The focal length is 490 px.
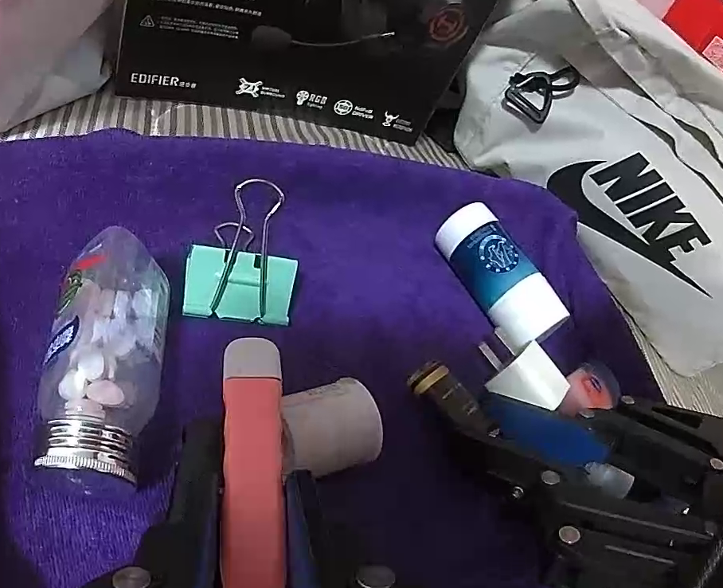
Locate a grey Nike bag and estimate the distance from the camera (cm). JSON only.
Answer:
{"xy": [631, 190], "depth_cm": 29.7}

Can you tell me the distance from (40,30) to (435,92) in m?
0.242

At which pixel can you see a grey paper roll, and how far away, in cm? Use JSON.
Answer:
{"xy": [333, 425], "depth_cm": 14.4}

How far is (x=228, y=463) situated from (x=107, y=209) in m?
0.123

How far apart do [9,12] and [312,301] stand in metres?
0.185

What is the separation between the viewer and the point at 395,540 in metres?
0.157

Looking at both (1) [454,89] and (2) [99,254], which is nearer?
(2) [99,254]

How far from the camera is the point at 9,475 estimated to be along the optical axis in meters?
0.111

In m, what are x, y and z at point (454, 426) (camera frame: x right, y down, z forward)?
(0.037, 0.050, 0.182)

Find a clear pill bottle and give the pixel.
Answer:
(106, 349)

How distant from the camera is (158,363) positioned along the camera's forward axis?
14.3 centimetres

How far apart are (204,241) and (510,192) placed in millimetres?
185

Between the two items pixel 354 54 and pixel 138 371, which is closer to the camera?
pixel 138 371

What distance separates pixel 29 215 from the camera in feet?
0.511

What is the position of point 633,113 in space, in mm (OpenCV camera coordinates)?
(202, -132, 297)

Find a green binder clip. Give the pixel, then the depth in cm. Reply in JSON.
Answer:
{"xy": [241, 285], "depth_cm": 18.0}

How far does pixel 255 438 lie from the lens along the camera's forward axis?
0.117 meters

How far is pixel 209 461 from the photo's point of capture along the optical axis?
0.365ft

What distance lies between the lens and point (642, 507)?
12.7 centimetres

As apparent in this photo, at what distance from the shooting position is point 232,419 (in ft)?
0.390

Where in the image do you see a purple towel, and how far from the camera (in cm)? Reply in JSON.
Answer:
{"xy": [377, 205], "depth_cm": 24.8}

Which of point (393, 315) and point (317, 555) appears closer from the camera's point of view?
point (317, 555)

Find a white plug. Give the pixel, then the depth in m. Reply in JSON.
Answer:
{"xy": [528, 377], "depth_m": 0.200}
